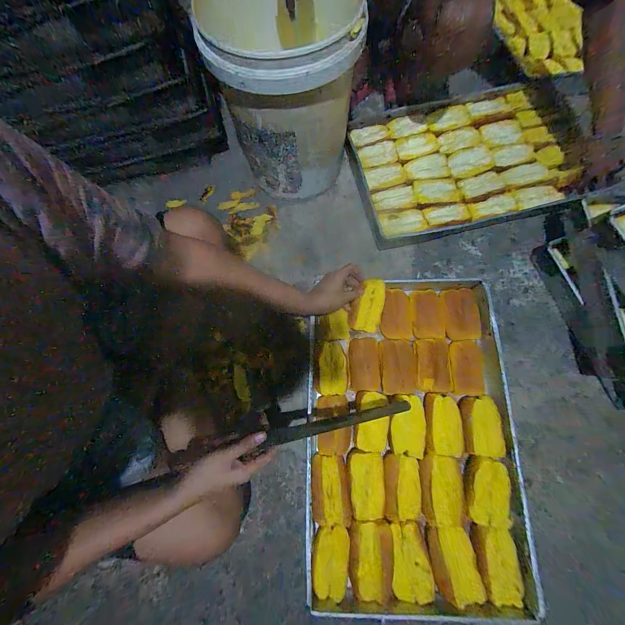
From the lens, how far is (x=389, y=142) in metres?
0.743

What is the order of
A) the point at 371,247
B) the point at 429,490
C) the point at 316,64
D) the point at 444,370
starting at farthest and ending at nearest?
the point at 371,247 > the point at 444,370 > the point at 429,490 > the point at 316,64

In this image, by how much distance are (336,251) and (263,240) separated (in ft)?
0.642

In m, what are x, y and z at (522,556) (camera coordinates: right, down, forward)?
(0.353, 0.412, 0.464)

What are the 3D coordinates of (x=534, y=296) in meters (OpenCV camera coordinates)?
(0.522, -0.039, 0.647)

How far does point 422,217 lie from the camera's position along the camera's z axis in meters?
0.678

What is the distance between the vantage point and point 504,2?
83.0 cm

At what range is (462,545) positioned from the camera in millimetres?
492

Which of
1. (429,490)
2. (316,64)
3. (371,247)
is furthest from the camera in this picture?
(371,247)

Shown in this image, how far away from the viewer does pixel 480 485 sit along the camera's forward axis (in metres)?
0.525

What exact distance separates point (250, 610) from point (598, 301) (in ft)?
2.965

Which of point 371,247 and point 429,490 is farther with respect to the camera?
point 371,247

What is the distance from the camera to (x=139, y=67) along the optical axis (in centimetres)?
55.6

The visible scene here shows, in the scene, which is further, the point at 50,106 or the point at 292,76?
the point at 50,106

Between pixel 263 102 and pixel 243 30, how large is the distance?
0.880 ft

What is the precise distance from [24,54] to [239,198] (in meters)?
0.441

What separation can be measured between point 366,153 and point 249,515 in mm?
892

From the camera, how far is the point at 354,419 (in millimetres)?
485

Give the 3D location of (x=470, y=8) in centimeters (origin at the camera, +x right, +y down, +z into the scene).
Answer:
(33.3, -63.9, 58.0)

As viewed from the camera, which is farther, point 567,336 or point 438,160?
point 438,160

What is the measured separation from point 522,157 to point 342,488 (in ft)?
2.960

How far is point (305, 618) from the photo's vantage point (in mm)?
500

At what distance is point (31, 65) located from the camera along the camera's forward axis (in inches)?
20.32
